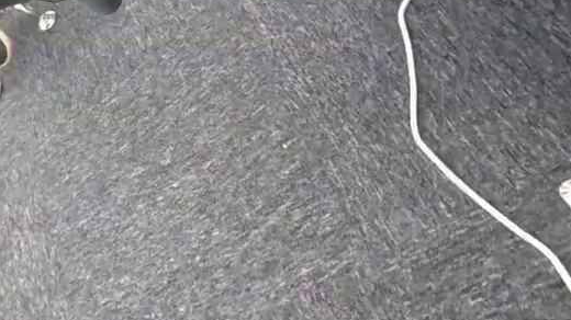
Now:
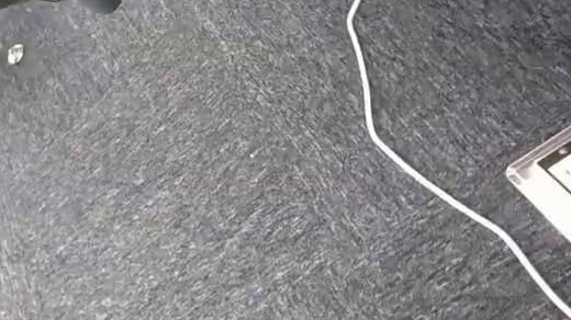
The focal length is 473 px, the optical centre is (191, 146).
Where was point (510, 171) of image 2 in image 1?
[564, 188]
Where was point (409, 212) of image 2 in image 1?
[447, 220]
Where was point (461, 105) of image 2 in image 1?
[517, 113]
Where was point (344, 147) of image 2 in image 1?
[383, 146]
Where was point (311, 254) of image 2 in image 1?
[339, 254]
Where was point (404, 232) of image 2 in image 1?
[441, 241]
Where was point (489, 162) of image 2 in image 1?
[541, 177]
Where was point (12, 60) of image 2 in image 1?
[43, 27]
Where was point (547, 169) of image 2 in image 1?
out of view
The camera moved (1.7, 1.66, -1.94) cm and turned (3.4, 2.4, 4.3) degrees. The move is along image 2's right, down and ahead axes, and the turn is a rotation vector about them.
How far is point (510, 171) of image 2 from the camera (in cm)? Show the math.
In image 1: (564, 188)
Lens distortion: too large to triangulate
Depth ~ 50.4 cm
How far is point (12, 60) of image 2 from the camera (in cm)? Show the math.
In image 1: (43, 27)
Lens distortion: small
With the camera's turn undone = (43, 27) rotated by (-3.4, -2.4, -4.3) degrees = (15, 67)
Parallax in y = 67 - 60 = 7 px, too small to triangulate
Depth ~ 104.6 cm
